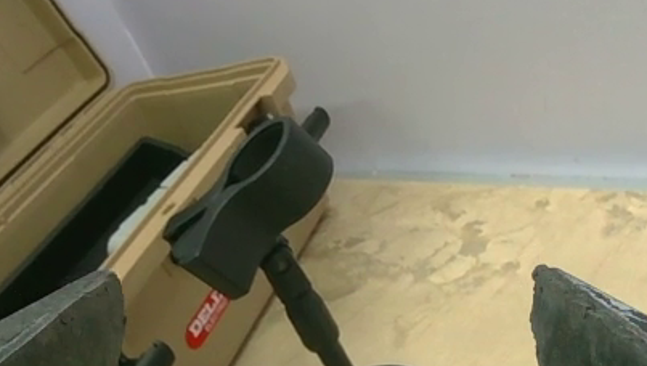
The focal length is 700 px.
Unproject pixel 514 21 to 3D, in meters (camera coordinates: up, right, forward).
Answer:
(0.136, 0.162, 0.592)

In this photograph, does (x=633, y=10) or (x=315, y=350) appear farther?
(x=633, y=10)

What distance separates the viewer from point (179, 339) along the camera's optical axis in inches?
21.60

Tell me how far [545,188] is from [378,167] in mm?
201

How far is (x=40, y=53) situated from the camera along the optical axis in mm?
755

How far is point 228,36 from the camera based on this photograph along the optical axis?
2.597 feet

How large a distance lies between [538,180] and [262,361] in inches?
12.07

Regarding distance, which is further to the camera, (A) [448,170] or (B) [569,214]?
(A) [448,170]

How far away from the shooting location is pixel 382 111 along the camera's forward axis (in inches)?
29.23

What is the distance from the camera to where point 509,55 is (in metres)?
0.615

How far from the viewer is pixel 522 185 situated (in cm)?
66.3

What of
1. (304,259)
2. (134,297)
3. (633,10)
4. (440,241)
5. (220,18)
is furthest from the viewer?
(220,18)

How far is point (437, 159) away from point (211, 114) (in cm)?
24.2

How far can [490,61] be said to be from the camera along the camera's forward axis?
0.631m

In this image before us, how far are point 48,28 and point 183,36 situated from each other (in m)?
0.151

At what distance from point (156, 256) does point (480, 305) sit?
0.850 feet

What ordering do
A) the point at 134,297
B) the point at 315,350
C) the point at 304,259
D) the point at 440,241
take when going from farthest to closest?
the point at 304,259 > the point at 440,241 > the point at 134,297 > the point at 315,350

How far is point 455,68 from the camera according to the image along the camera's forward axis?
657 mm

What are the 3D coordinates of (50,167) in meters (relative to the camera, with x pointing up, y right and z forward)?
(0.015, -0.273, 0.699)

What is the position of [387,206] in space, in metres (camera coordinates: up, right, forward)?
(-0.024, 0.066, 0.719)

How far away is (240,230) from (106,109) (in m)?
0.442

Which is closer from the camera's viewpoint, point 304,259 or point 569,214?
point 569,214

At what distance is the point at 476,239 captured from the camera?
0.626 metres
